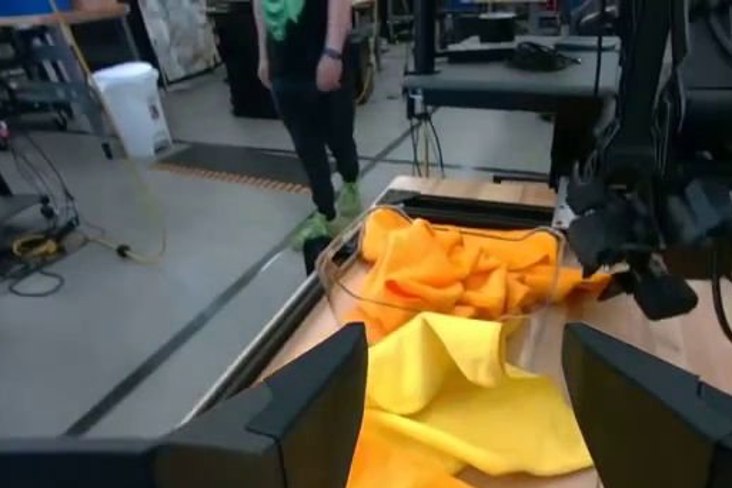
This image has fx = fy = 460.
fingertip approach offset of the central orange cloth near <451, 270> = 0.39 m.
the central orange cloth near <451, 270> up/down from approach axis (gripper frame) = 0.13 m down.
